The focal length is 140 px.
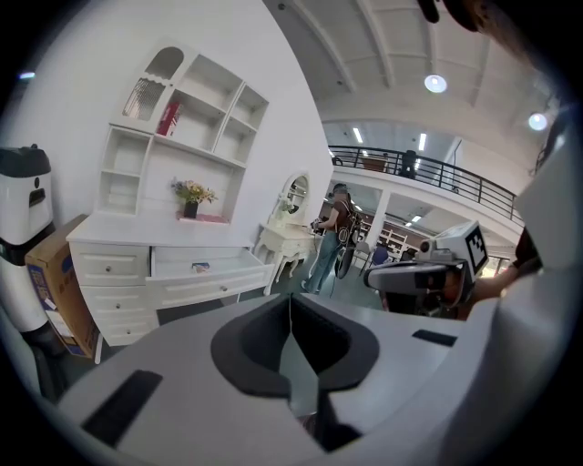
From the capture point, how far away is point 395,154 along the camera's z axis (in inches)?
135.18

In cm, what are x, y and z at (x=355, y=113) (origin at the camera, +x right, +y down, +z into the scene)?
(223.1, -399.9, 359.0)

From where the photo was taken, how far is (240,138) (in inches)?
43.09

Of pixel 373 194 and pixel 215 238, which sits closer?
pixel 215 238

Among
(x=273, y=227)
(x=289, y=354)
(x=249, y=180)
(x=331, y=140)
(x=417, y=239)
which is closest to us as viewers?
(x=289, y=354)

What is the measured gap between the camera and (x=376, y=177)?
352.4cm

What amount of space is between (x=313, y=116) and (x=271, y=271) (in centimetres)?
212.5

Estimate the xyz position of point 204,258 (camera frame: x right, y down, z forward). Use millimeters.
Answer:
(-506, 172, 722)

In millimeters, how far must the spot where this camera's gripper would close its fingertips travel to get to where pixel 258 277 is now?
655

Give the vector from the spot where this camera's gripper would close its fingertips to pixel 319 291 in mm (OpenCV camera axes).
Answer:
(431, 894, 1854)

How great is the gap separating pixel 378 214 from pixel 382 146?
120.24 inches

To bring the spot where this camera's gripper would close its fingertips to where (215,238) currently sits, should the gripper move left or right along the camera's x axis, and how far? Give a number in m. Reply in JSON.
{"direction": "left", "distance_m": 0.467}

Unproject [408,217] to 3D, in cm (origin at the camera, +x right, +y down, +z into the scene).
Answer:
(454.7, -49.2, 432.3)

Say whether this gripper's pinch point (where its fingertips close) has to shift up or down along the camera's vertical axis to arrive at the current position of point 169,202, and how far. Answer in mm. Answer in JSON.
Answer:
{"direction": "up", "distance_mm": 268}

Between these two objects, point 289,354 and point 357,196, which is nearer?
point 289,354

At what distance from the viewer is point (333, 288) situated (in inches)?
93.78

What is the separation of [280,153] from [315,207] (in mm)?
1257

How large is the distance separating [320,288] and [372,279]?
2012 millimetres

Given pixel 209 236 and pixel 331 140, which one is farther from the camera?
pixel 331 140

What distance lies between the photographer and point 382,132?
3857mm

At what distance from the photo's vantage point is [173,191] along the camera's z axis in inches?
33.87

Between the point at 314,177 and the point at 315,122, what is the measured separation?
86.4cm

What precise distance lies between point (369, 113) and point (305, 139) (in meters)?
3.925

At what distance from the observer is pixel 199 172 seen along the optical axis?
967mm

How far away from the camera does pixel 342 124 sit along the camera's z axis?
4.257 meters

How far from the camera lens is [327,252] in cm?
181.6

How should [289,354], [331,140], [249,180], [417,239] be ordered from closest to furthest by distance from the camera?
[289,354], [249,180], [417,239], [331,140]
